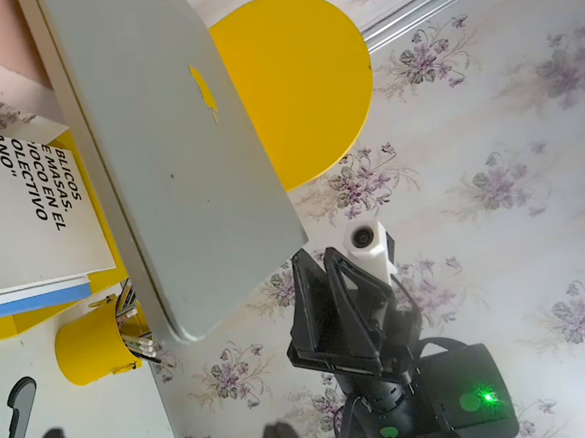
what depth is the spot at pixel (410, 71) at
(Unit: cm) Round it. About 88 centimetres
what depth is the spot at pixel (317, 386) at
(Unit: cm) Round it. About 90 centimetres
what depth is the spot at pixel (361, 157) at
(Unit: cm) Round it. About 90 centimetres
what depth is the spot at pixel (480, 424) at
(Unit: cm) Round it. About 44 centimetres
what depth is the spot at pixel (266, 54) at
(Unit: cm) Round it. About 49 centimetres
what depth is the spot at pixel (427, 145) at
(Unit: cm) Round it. About 88 centimetres
